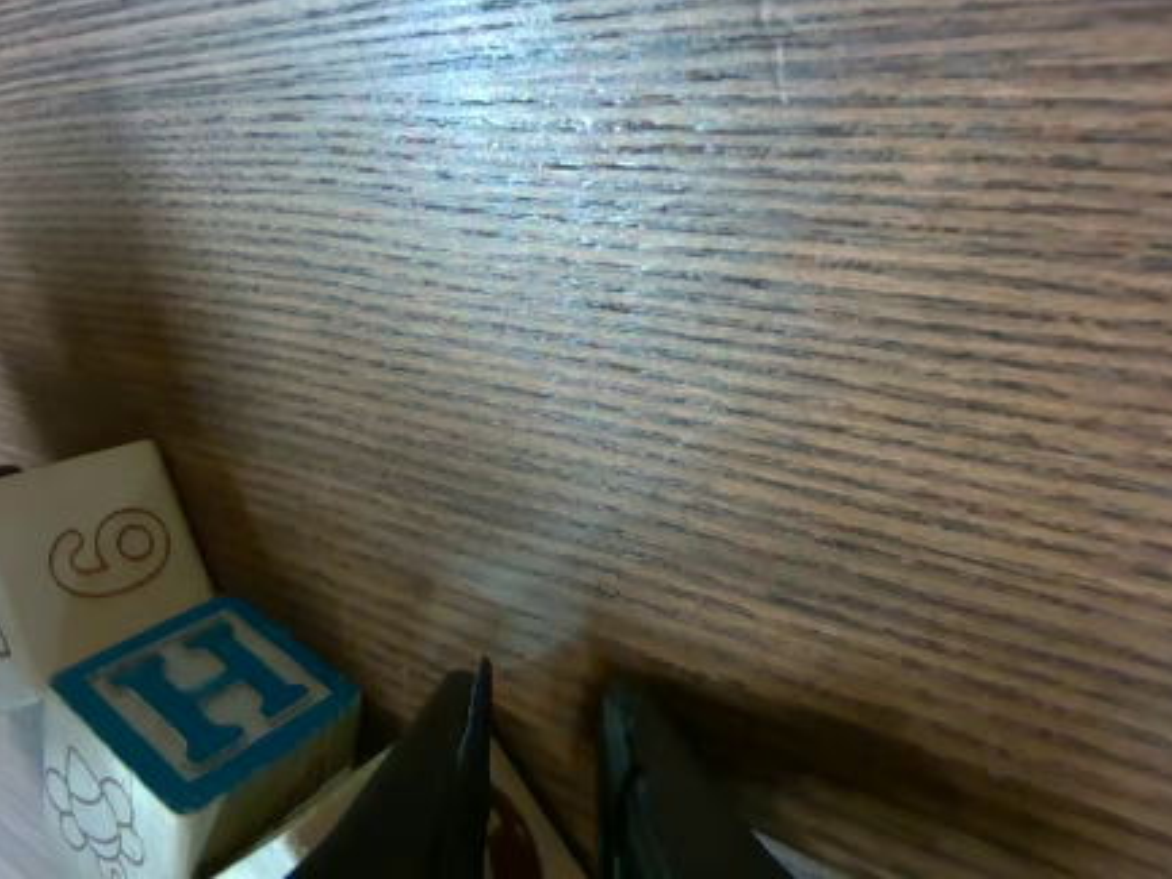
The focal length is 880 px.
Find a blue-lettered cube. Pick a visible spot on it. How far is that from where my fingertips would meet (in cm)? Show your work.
Where the fingertips would meet: at (544, 711), depth ≈ 9.5 cm
Blue-lettered cube: at (204, 718), depth ≈ 11.1 cm
Forward = object depth − fingertip depth = 11.1 − 9.5 = 1.6 cm
Right of the fingertips ≈ -4.3 cm
Down from the fingertips ≈ 0.7 cm
Straight-line distance = √(forward² + right² + down²) = √(1.6² + (-4.3)² + 0.7²) = 4.6 cm
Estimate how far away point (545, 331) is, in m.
0.09
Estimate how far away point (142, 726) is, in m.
0.11
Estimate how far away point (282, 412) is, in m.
0.12
